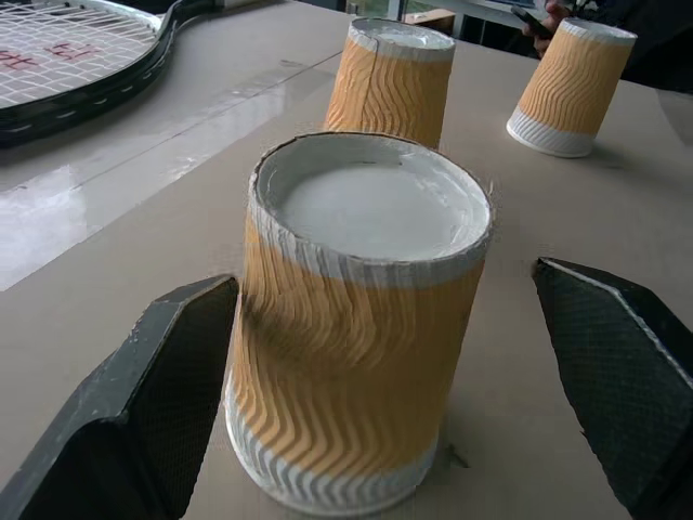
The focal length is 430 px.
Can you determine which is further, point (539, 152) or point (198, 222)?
point (539, 152)

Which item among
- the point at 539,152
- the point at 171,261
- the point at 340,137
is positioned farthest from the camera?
the point at 539,152

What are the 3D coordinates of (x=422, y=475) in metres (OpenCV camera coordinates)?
(0.022, 0.062, 0.123)

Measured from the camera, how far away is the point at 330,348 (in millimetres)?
83

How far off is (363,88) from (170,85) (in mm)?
199

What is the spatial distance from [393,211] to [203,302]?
0.045 meters

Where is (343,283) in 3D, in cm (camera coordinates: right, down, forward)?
(0.0, 0.4, 7.7)

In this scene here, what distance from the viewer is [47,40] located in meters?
0.333

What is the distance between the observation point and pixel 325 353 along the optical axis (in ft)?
0.276

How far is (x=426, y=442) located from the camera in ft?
0.374

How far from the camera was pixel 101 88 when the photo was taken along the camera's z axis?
271 millimetres

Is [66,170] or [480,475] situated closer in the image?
[480,475]

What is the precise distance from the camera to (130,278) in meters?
0.170

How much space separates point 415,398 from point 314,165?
60 millimetres

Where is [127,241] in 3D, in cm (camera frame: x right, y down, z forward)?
(-9.6, -0.9, 18.7)

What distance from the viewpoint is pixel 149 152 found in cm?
24.9

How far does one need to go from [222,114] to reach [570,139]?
0.847 ft

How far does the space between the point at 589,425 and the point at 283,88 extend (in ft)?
1.104

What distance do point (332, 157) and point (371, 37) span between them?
0.366 ft

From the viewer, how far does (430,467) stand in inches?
5.00

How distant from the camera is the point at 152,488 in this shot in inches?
2.41

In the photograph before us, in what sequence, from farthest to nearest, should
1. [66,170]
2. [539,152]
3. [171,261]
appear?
[539,152] > [66,170] > [171,261]

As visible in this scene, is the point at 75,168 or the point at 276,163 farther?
the point at 75,168
